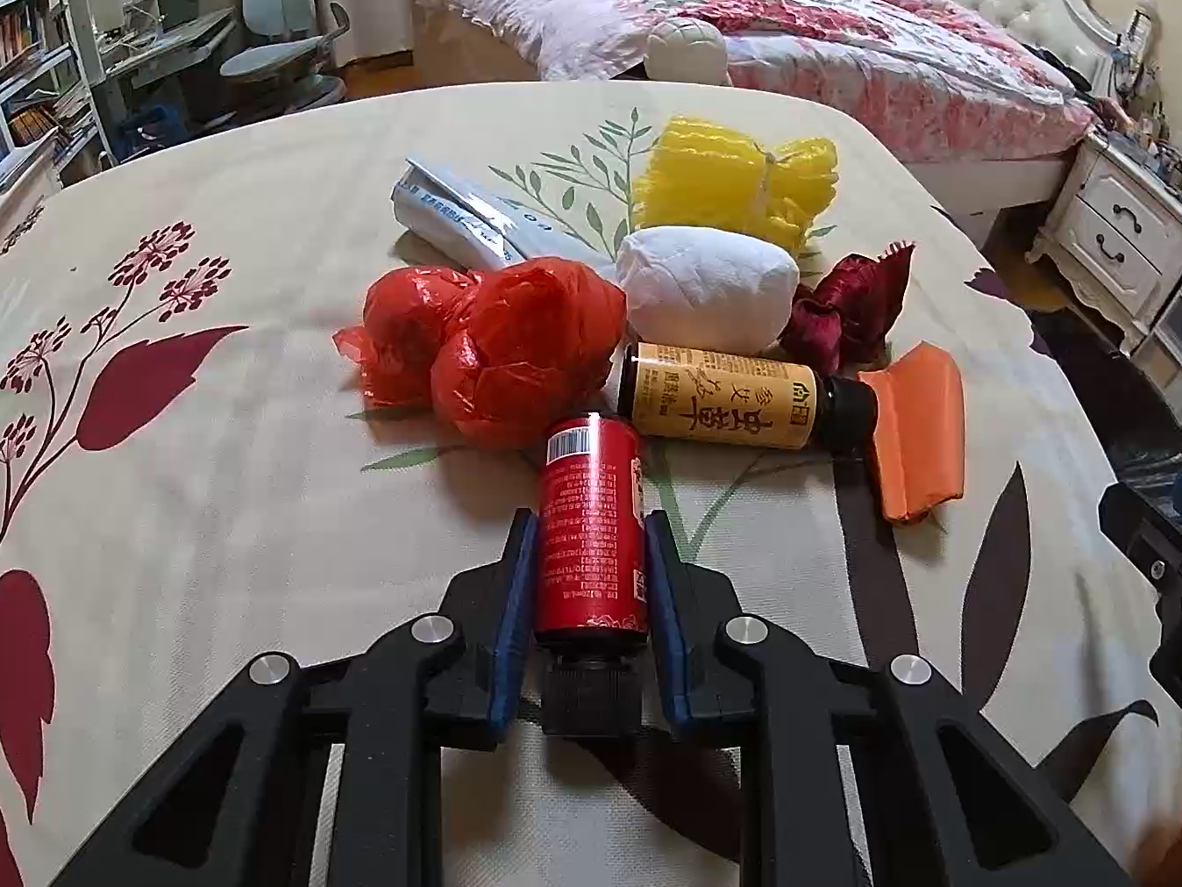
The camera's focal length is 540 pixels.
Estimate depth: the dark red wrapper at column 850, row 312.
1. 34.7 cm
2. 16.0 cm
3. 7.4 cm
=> 2
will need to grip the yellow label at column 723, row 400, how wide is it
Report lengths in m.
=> 0.023 m.
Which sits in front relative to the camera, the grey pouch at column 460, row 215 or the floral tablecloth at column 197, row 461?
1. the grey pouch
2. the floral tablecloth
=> 2
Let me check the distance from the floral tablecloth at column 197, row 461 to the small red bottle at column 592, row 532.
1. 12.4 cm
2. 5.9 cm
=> 1
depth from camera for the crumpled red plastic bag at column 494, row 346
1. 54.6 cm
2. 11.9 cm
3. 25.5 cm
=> 2
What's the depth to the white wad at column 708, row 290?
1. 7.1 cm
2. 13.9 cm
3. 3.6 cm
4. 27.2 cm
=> 2
